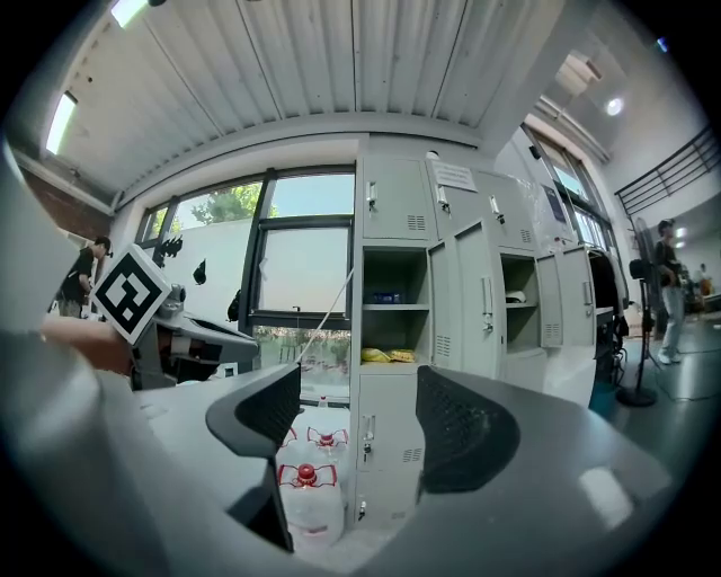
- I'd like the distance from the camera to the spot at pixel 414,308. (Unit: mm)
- 618 millimeters.
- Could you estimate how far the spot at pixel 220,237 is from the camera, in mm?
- Estimated at 1438 millimeters.
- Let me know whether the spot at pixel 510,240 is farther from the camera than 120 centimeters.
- No.
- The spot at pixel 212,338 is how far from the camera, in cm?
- I'd estimate 14.3 centimeters.
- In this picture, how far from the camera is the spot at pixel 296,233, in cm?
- 141.5 centimeters or so.
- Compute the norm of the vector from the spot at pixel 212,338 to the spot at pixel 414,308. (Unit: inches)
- roughly 23.5 inches
